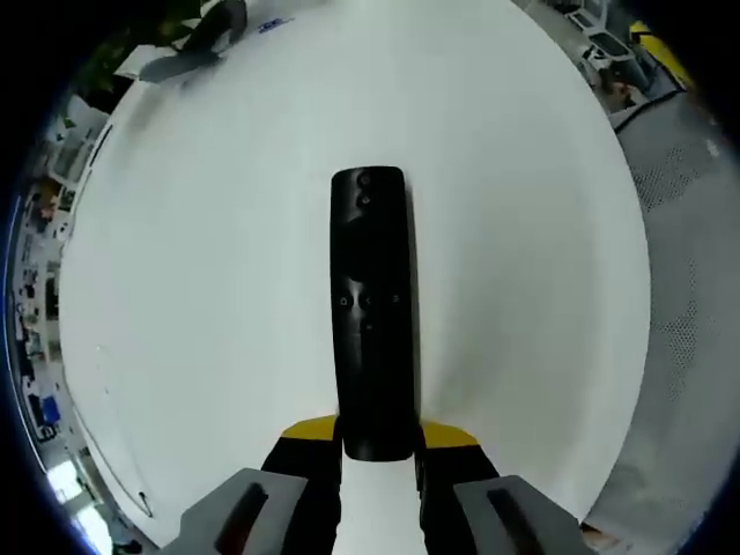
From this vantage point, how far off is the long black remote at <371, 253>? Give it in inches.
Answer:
4.1 inches.
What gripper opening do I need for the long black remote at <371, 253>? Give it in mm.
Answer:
35 millimetres.
